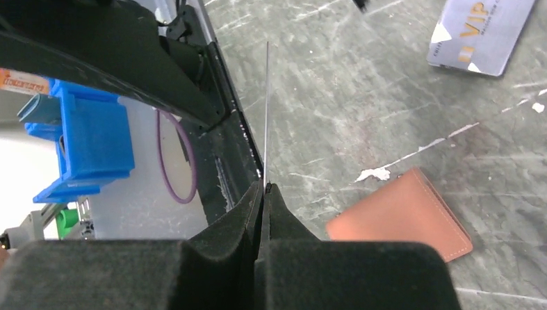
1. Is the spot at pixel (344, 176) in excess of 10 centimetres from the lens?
yep
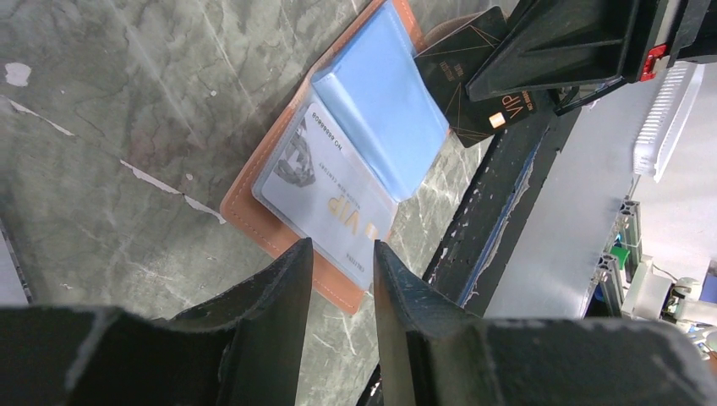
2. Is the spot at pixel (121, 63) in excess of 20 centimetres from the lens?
nope
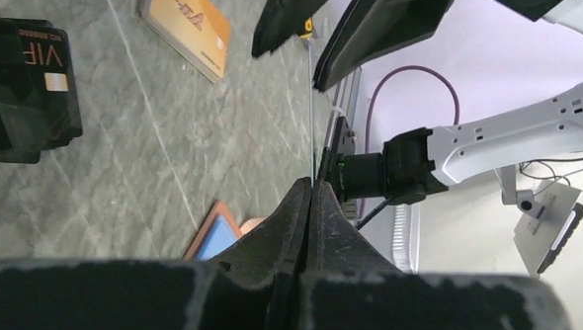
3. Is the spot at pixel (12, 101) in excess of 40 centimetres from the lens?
nope
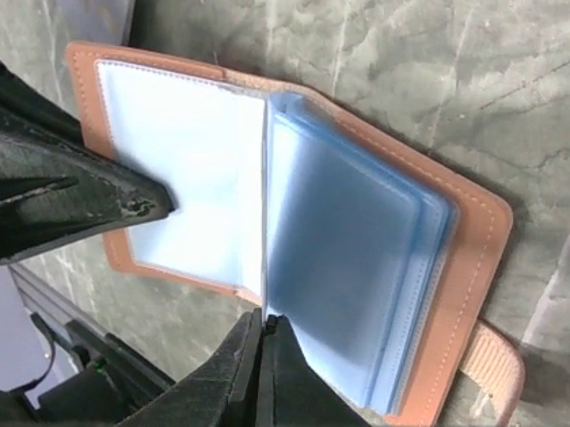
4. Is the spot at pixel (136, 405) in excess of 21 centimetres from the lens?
yep
